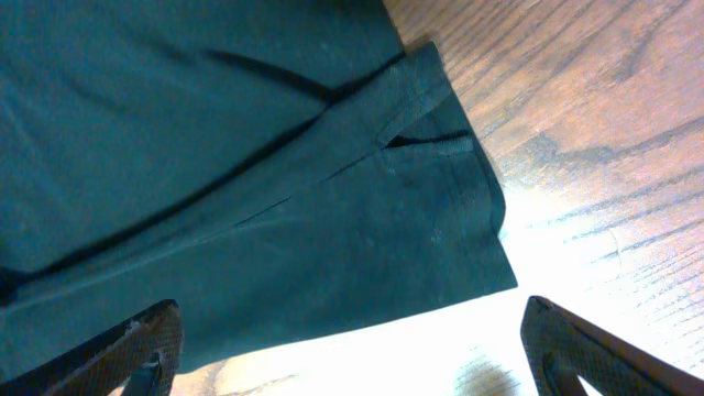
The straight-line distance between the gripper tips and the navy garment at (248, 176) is 16.2 cm.
